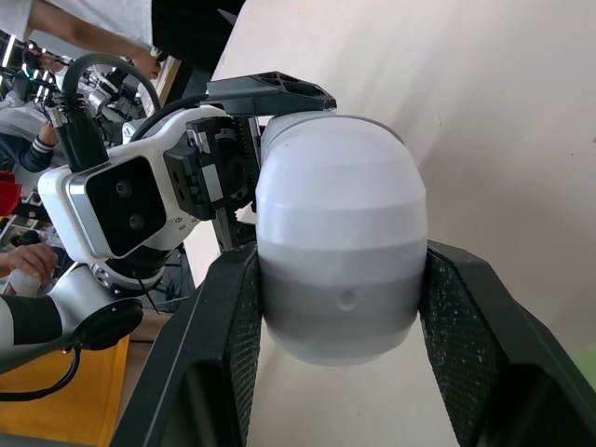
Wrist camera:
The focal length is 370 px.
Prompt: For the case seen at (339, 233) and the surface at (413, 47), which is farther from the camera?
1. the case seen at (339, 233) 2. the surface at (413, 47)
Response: 2.

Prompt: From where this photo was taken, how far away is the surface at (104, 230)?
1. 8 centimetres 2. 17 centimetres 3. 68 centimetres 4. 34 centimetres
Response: 2.

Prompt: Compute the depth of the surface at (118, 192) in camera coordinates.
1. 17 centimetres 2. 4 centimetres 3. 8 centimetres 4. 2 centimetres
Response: 1.

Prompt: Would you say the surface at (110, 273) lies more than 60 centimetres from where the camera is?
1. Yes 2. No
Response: 2.

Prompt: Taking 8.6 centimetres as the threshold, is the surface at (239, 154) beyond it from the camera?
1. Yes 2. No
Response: 1.

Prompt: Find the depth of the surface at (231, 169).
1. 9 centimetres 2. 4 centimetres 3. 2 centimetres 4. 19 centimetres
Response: 4.

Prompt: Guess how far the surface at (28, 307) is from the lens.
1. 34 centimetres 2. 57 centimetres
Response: 1.

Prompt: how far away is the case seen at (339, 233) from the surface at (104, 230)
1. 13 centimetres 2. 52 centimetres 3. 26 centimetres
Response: 1.

